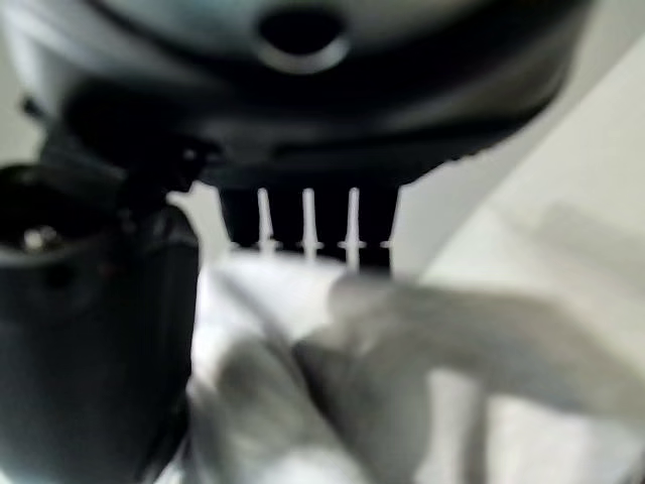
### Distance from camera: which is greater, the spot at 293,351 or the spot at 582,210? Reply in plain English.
I'd go with the spot at 582,210.

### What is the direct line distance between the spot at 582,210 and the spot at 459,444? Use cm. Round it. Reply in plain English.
37 centimeters or so.

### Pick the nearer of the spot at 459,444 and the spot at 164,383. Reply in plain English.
The spot at 164,383, by the look of it.

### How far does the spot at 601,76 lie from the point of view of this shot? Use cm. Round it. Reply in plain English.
That's 35 centimeters.

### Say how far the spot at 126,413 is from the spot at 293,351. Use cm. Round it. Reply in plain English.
About 5 centimeters, straight-line.

